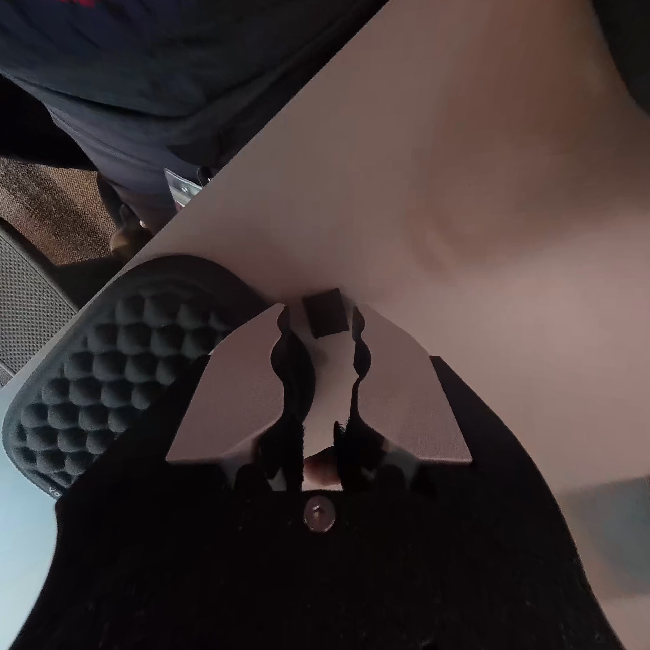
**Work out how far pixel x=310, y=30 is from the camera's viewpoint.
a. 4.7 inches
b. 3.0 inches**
a

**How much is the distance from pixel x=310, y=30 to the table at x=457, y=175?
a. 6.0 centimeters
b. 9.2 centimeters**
b

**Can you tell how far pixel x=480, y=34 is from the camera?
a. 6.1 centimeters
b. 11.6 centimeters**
b

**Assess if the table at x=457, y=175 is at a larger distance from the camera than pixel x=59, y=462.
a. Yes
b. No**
b

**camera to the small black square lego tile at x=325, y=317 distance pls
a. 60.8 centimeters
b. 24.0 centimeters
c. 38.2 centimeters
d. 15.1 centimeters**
d

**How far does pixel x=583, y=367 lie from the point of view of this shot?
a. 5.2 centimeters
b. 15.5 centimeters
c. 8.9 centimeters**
b

